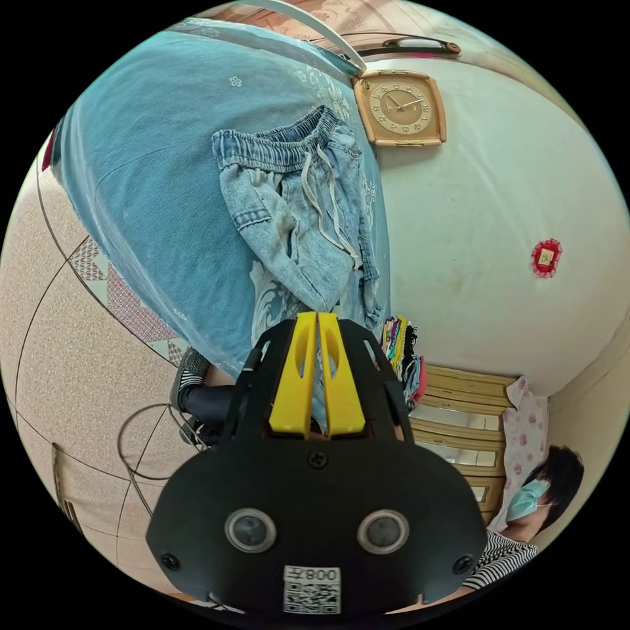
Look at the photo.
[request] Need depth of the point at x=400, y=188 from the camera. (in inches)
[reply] 32.7
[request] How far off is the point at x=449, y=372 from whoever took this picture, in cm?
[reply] 172.1
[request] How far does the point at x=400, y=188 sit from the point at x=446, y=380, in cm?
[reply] 192.2
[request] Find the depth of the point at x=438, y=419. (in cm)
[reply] 150.0
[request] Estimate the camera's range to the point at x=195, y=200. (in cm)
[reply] 15.4
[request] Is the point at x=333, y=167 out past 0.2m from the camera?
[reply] Yep
